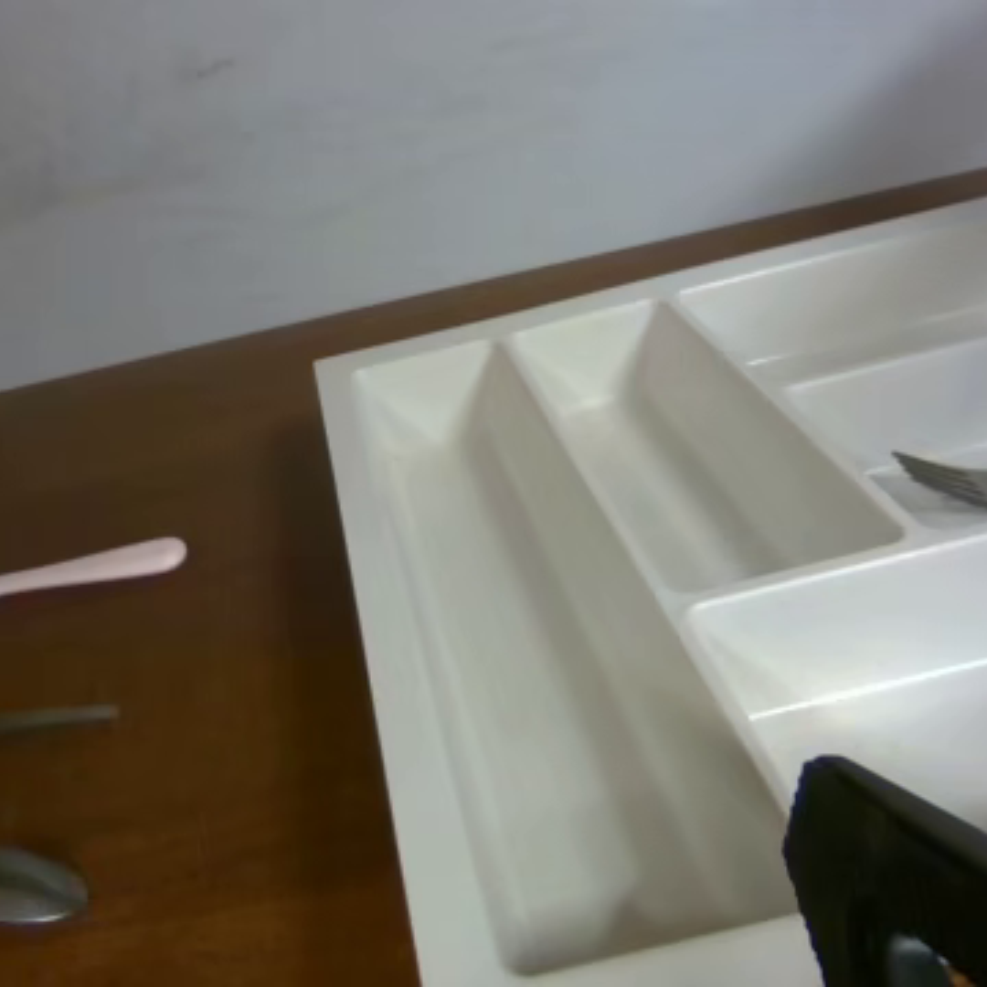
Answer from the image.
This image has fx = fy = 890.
A curtain drawn across the picture starting from the right side would cover which first, the shiny metal utensil at column 985, row 494 or the spoon at column 17, row 889?
the shiny metal utensil

If this photo were flipped upside down, would the spoon at column 17, row 889 appear below the shiny metal utensil at column 985, row 494?
no

Loading items starting from the right side of the image, is the spoon at column 17, row 889 loaded after or before the shiny metal utensil at column 985, row 494?
after

